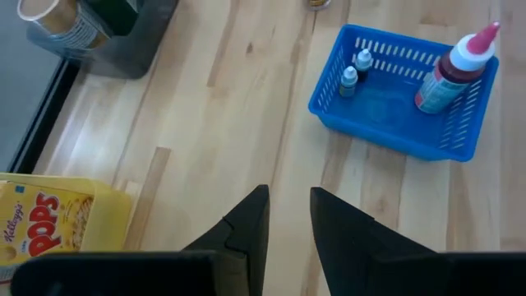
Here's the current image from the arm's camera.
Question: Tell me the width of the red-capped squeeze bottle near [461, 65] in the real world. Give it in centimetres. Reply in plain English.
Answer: My estimate is 3.4 cm.

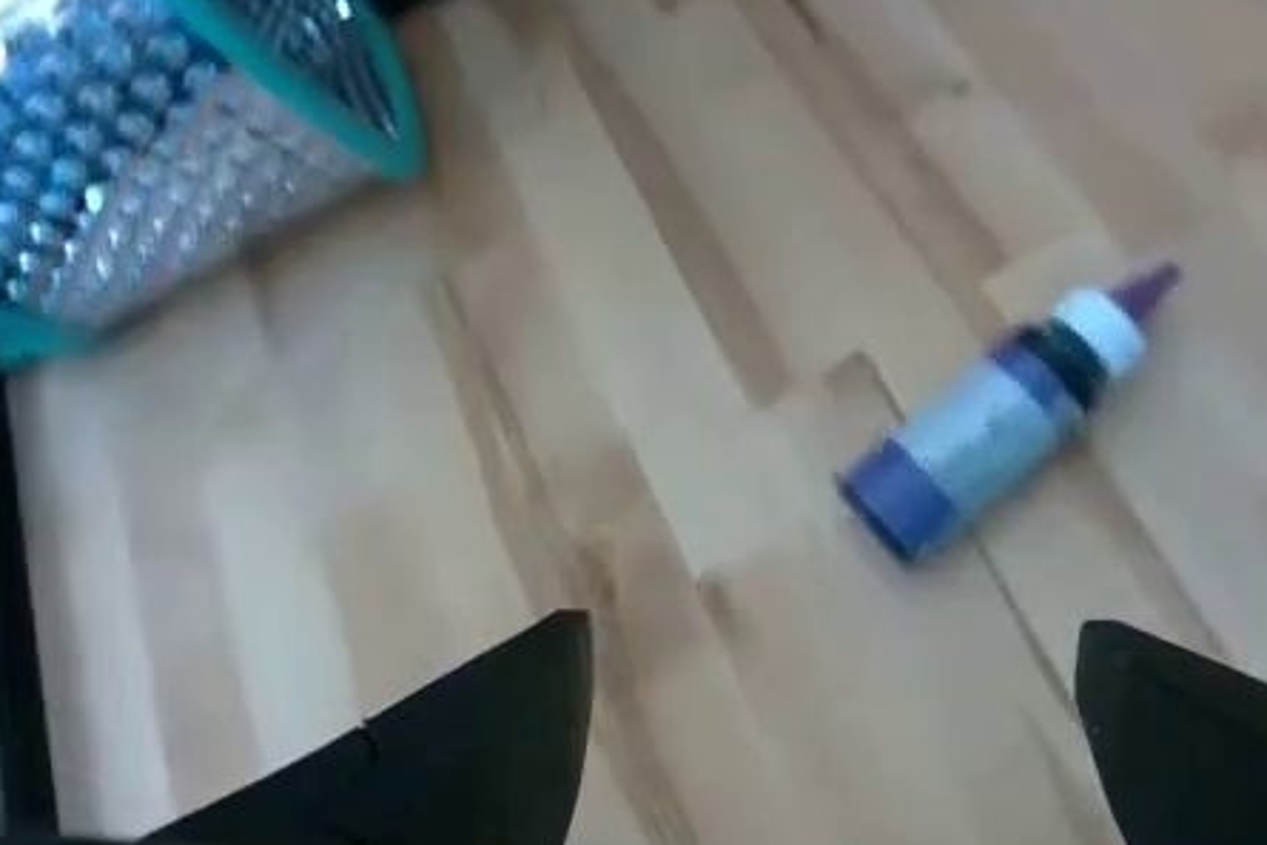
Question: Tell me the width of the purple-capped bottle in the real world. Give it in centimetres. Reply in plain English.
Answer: My estimate is 3.3 cm.

